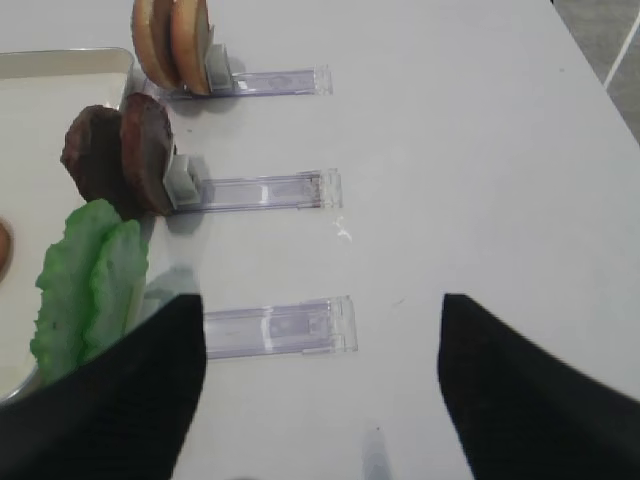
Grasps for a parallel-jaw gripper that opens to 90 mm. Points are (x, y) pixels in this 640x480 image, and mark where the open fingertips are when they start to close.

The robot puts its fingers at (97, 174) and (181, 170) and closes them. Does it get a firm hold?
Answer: Yes

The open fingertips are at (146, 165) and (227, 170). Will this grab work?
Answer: No

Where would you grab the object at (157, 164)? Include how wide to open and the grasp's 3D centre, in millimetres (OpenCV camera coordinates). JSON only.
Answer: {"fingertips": [[113, 158], [179, 136]], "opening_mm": 49, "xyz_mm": [-129, -57, 360]}

